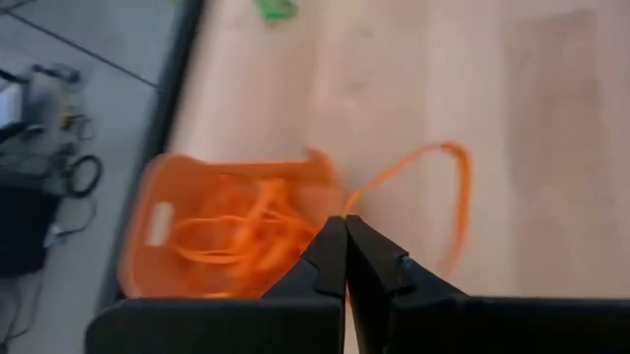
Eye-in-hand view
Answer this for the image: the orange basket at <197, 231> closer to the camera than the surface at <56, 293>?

yes

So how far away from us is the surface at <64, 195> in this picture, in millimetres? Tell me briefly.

Looking through the camera, the surface at <64, 195> is about 1876 mm away.

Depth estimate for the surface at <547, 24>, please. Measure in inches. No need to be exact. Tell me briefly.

The surface at <547, 24> sits 8 in from the camera.

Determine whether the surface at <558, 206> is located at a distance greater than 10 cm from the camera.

yes

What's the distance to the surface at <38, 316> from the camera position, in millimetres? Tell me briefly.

The depth of the surface at <38, 316> is 1662 mm.

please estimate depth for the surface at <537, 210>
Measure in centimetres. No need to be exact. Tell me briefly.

From the viewpoint of this photo, the surface at <537, 210> is 18 cm away.

